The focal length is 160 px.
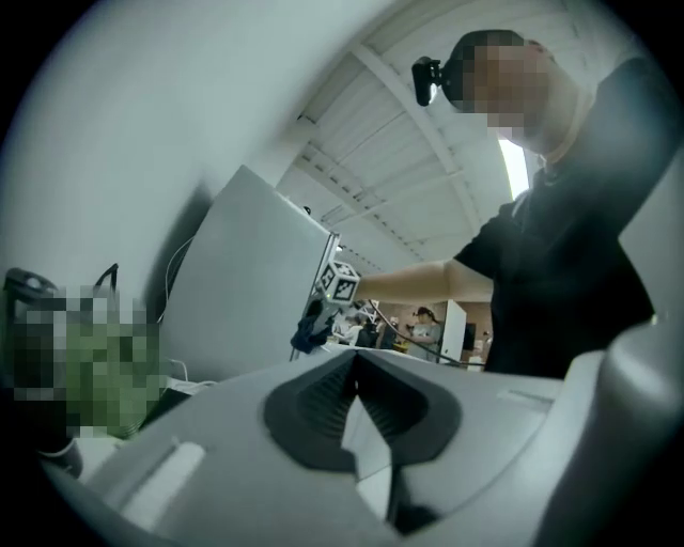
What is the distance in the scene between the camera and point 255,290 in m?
0.491

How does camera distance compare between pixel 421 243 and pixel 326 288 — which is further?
pixel 421 243

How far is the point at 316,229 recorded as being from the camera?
2.200ft

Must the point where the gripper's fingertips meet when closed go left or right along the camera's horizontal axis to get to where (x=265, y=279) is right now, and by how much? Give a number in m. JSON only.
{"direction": "left", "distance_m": 0.282}

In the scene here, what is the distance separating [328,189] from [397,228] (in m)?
1.308

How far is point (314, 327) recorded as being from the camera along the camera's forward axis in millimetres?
367

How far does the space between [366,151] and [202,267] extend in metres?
1.811

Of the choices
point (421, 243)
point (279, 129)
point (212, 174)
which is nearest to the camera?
point (212, 174)

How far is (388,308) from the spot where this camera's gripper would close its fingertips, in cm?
548.2

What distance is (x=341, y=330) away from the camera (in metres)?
3.168

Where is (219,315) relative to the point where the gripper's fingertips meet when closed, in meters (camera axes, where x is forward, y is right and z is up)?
(0.293, -0.386, -0.078)

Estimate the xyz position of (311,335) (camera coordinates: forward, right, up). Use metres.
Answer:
(0.367, -0.083, -0.153)

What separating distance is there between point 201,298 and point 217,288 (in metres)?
0.054

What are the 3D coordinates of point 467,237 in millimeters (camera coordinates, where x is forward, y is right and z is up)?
(2250, 1957, 554)

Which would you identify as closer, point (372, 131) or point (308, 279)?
point (308, 279)

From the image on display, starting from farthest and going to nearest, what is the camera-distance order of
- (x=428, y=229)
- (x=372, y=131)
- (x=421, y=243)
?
(x=421, y=243)
(x=428, y=229)
(x=372, y=131)

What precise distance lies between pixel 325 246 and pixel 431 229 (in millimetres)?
2281

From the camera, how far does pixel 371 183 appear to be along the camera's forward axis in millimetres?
1905

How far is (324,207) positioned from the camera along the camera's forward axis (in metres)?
2.644

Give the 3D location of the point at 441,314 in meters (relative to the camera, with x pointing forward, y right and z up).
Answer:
(4.246, 2.764, -1.246)

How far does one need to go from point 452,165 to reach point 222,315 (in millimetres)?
1890

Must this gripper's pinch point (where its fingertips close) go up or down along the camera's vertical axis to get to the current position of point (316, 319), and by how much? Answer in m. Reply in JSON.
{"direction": "down", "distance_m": 0.059}

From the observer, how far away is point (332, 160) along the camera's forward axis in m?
1.715

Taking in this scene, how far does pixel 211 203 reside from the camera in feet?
1.934

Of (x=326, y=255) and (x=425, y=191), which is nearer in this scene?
(x=326, y=255)

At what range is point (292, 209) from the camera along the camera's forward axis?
578 mm

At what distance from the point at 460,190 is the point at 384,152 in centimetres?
89.1
